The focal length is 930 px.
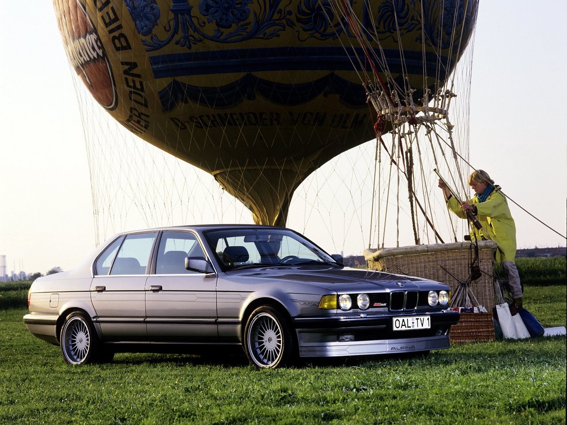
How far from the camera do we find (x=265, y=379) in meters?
7.59

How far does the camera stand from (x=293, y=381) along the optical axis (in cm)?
728

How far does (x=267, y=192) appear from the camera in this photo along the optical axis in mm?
21172

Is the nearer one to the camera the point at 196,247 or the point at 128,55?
the point at 196,247

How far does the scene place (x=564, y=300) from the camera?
20047mm

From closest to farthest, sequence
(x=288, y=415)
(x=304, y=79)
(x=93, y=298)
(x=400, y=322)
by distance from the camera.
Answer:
1. (x=288, y=415)
2. (x=400, y=322)
3. (x=93, y=298)
4. (x=304, y=79)

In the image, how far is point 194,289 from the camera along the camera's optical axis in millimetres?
9336

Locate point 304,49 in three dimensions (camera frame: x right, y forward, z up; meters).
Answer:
(0.44, 18.81, 3.32)

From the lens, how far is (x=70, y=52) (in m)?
22.0

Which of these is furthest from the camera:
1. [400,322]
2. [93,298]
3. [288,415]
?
[93,298]

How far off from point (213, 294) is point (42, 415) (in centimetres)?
273

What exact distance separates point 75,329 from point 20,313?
15561 mm

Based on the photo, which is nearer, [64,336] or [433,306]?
[433,306]

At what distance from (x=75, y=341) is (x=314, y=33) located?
10.0 metres

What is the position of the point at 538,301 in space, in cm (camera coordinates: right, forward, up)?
(570, 2070, -200)

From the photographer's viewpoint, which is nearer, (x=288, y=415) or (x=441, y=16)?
(x=288, y=415)

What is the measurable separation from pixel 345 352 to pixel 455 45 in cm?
1306

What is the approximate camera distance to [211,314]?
9.11m

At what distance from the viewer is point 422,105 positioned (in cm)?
1345

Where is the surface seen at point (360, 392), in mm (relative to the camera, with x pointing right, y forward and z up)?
(553, 6617, -1284)

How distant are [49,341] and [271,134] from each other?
1021 cm

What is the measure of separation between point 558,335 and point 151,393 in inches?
231

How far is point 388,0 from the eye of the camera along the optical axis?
18703mm
